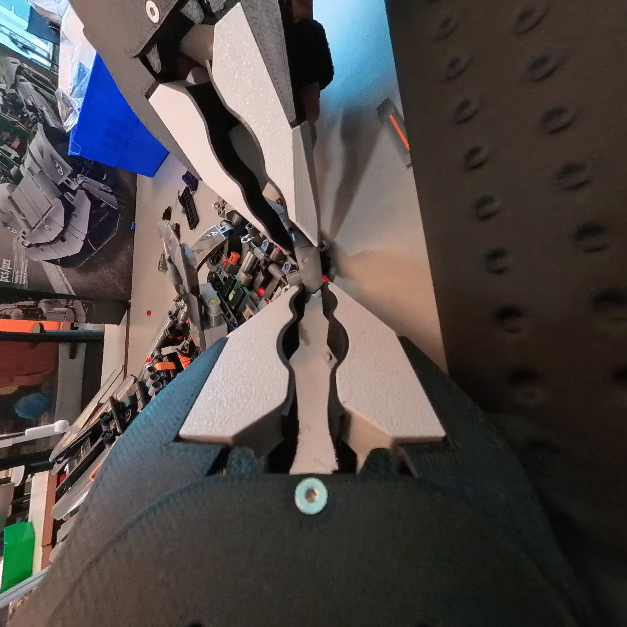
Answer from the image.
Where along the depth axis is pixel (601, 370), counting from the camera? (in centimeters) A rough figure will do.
8 centimeters
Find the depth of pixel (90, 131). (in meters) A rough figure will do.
0.34 meters
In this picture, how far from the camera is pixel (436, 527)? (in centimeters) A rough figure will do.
5 centimeters
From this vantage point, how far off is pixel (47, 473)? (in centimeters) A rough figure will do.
125 centimeters
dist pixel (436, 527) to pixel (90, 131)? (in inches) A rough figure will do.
20 inches
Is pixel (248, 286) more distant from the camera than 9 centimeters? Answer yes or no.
yes
